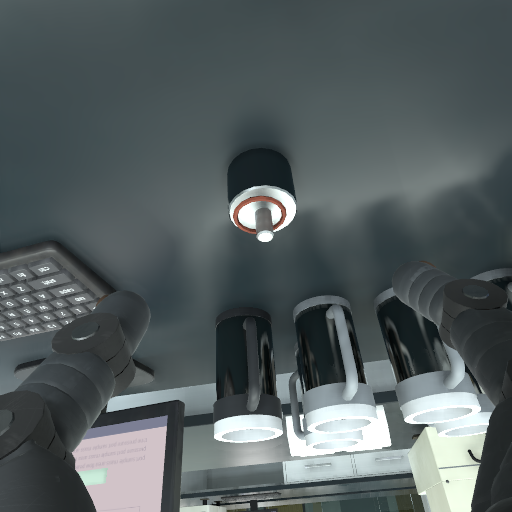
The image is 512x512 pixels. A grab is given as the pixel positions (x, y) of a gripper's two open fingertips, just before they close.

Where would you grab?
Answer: [[215, 210], [310, 200]]

